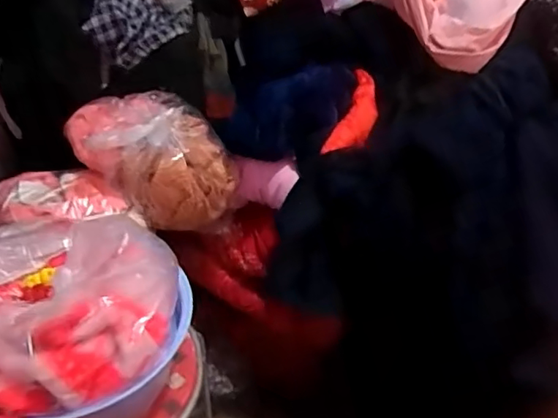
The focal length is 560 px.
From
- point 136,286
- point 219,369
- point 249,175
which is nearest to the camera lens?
point 136,286

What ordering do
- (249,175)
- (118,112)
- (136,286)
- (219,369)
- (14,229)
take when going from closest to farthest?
1. (136,286)
2. (14,229)
3. (118,112)
4. (249,175)
5. (219,369)

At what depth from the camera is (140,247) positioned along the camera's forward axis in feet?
2.15

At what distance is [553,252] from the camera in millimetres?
808

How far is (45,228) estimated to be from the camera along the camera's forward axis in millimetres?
698

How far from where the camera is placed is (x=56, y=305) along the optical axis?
0.59 metres

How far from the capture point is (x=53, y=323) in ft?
1.88

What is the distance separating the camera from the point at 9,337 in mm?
568

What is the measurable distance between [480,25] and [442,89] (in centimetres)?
9.6

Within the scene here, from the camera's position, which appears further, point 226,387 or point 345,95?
point 226,387

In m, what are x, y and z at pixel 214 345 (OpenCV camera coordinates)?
(-0.123, 0.261, 1.081)

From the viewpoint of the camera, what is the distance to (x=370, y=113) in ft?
2.71

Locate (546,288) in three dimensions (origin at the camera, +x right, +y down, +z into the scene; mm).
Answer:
(391, 116, 824)

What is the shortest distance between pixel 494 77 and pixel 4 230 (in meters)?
0.66

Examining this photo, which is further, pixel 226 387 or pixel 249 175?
pixel 226 387

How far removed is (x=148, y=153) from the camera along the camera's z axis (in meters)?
0.79

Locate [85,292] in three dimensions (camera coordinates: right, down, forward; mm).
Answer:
(-204, 88, 597)

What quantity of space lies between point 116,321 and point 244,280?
0.43m

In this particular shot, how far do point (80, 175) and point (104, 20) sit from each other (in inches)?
8.92

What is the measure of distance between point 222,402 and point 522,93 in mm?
756

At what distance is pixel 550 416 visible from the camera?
0.83 m

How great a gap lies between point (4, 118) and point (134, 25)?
353 millimetres
